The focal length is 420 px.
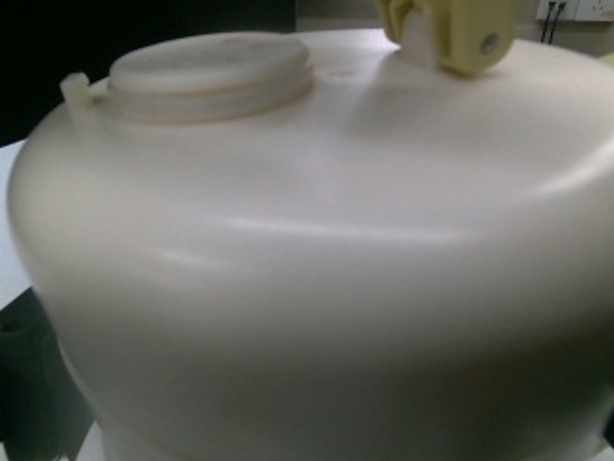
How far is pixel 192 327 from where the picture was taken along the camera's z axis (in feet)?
0.182

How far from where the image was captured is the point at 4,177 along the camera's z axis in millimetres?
304

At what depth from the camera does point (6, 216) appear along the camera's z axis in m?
0.252

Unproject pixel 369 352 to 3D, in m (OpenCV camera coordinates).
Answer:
(0.008, 0.016, 0.054)

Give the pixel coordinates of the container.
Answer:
(338, 250)

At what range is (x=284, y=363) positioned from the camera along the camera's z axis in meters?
0.054

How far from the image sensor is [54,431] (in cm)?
7.8

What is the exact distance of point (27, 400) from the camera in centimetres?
7.6

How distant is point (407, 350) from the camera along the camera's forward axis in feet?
0.177

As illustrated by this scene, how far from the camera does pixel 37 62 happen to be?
698 mm
